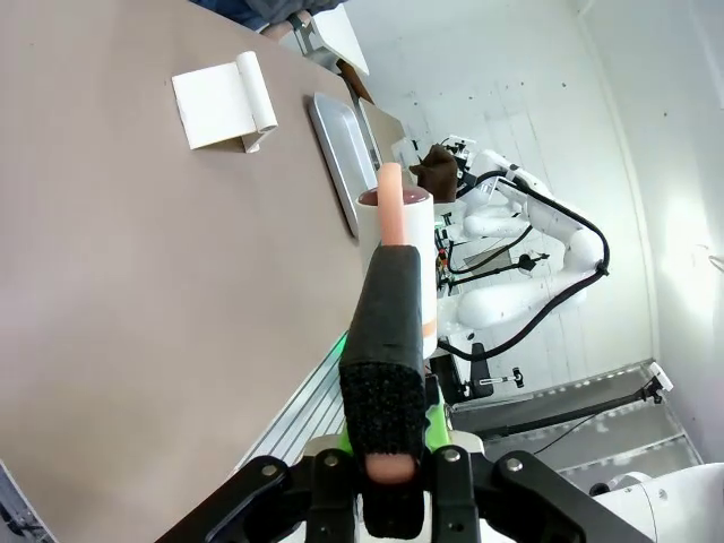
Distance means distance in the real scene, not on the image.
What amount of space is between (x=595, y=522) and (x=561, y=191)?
3.992 metres

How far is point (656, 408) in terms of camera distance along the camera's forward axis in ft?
9.591

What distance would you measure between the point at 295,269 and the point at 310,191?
0.190 metres

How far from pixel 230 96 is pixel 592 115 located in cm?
381.0

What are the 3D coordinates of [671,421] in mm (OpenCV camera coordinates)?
(2666, 1238, 2677)

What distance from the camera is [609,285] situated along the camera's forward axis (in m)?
3.561

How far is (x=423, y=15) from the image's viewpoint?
10.968 ft

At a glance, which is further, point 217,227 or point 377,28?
point 377,28

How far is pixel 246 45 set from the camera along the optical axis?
63.7 cm

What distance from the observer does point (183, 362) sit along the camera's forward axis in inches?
14.36

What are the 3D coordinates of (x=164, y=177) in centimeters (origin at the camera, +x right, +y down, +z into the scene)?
(-21.2, -10.8, 39.8)

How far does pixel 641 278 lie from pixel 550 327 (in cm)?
108.2

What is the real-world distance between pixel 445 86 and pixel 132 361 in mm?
3940

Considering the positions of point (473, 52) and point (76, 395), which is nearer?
point (76, 395)

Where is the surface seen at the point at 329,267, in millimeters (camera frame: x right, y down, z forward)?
(-58, -18, 742)

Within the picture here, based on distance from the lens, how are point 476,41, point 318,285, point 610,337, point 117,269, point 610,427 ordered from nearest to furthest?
point 117,269, point 318,285, point 610,427, point 476,41, point 610,337

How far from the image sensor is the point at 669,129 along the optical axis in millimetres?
2211

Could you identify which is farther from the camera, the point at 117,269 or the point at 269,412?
the point at 269,412

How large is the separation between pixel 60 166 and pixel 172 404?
0.233m

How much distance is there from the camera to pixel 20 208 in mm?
231

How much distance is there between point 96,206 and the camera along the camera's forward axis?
12.02 inches

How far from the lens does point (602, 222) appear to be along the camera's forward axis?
11.259ft

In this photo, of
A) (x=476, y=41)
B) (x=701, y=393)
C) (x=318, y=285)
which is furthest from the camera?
(x=476, y=41)
